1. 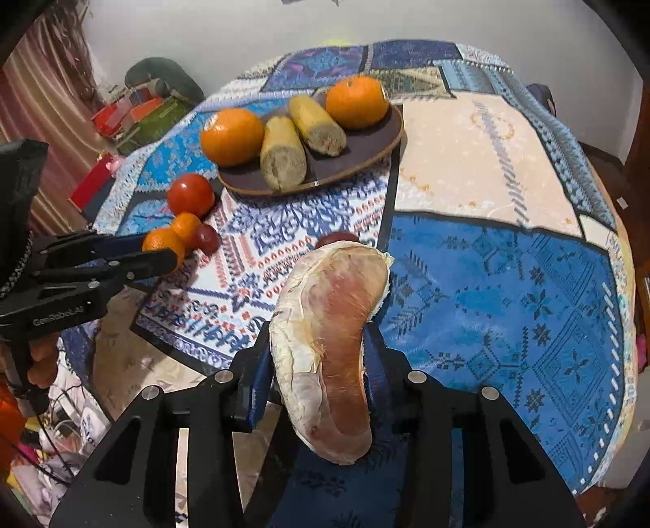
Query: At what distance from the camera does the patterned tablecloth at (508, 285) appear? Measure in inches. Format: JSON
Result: {"estimate_in": 4.6}
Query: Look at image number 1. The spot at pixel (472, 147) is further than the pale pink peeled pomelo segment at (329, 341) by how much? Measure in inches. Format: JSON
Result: {"estimate_in": 3.1}
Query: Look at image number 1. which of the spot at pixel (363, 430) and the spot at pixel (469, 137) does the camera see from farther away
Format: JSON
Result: {"estimate": "spot at pixel (469, 137)"}
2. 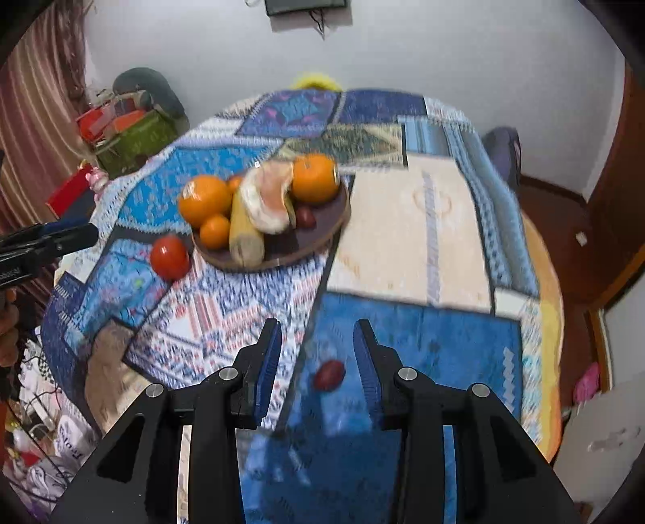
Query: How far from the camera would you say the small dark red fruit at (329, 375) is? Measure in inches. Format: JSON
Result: {"estimate_in": 6.8}
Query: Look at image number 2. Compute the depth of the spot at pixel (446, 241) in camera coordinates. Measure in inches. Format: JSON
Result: {"estimate_in": 9.6}
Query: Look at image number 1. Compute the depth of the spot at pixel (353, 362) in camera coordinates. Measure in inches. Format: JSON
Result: {"estimate_in": 4.0}
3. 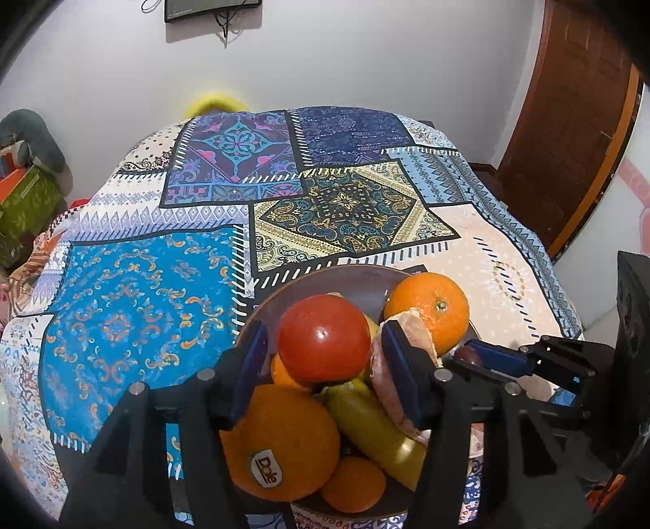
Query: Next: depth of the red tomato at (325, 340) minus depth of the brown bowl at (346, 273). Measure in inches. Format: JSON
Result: {"estimate_in": -3.8}
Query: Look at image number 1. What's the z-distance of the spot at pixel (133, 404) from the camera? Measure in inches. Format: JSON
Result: {"estimate_in": 2.2}
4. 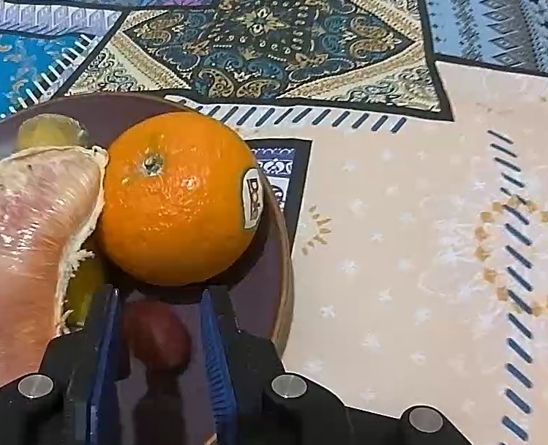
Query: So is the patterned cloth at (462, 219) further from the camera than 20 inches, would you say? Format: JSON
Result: {"estimate": false}
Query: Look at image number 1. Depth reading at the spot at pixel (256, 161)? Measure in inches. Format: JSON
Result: {"estimate_in": 9.3}
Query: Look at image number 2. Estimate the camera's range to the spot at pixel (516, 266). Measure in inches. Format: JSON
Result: {"estimate_in": 8.5}
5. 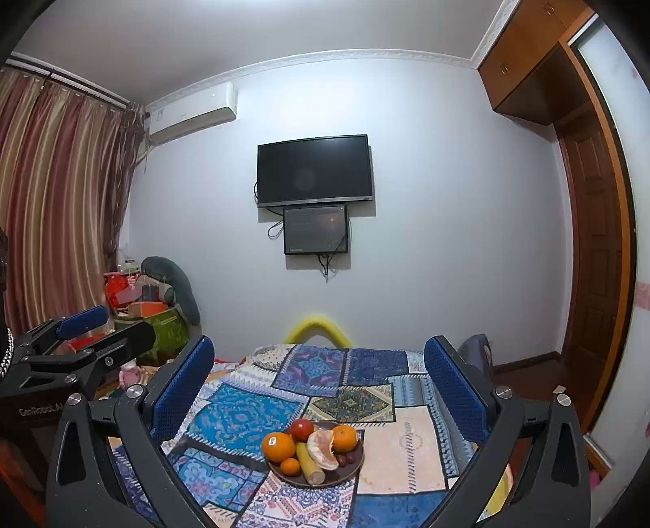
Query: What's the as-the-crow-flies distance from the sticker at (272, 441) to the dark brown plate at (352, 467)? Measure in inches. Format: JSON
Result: {"estimate_in": 6.3}
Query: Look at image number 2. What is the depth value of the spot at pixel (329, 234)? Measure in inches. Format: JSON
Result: {"estimate_in": 9.6}
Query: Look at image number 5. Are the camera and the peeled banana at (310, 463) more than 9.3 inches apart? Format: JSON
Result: {"estimate": true}
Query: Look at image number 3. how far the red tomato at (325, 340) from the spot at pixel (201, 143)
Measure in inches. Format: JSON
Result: {"estimate_in": 15.0}
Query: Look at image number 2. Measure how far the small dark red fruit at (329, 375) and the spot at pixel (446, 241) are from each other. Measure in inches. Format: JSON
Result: {"estimate_in": 7.3}
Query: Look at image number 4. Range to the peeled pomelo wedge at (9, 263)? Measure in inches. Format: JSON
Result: {"estimate_in": 4.6}
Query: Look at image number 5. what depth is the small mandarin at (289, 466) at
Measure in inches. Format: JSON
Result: {"estimate_in": 13.8}
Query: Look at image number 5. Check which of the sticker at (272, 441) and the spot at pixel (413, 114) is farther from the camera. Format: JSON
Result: {"estimate": "spot at pixel (413, 114)"}
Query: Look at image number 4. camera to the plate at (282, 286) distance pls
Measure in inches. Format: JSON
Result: {"estimate_in": 6.1}
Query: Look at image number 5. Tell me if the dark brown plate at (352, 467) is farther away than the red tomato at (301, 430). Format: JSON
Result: {"estimate": false}
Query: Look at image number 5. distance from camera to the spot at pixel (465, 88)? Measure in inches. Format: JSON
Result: {"estimate_in": 51.2}
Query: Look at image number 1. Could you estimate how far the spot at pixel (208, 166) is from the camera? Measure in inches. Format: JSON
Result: {"estimate_in": 10.5}
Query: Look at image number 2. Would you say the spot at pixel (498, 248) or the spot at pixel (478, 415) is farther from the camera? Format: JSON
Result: {"estimate": "spot at pixel (498, 248)"}
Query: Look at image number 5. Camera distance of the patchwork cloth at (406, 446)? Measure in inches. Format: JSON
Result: {"estimate_in": 16.0}
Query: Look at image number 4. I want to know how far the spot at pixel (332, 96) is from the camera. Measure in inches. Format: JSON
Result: {"estimate_in": 9.5}
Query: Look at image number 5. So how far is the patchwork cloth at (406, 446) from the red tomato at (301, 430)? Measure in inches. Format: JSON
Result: {"estimate_in": 8.9}
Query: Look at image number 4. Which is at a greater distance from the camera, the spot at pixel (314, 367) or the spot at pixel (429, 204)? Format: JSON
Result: {"estimate": "spot at pixel (429, 204)"}
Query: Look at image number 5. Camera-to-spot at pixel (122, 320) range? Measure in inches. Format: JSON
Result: {"estimate_in": 52.4}
